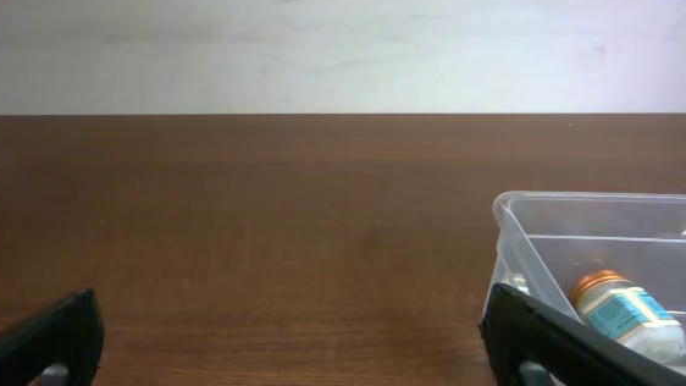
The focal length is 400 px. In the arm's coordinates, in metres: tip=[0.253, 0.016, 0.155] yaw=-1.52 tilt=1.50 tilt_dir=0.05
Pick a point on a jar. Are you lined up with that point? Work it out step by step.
Jar: at (614, 304)
Where the gripper would land if lowered vertically: below the image
Error right in the image ~ 0.201 m
Error up in the image ~ 0.107 m
Image right, in the arm's axes = (cos(yaw), sin(yaw)) = (cos(-1.52), sin(-1.52)) = (0.051, -0.999)
Image up, in the arm's axes = (-sin(yaw), cos(yaw)) = (0.999, 0.051)
Move = error right * image right + error up * image up = 0.201 * (0.051, -0.999) + 0.107 * (0.999, 0.051) = (0.117, -0.195) m
Target = tip + move = (0.253, 0.016) + (0.117, -0.195) = (0.370, -0.179) m
Distance to move = sqrt(0.117**2 + (-0.195)**2) = 0.227 m
Lined up (within 0.02 m)? 0.227 >= 0.02, so no
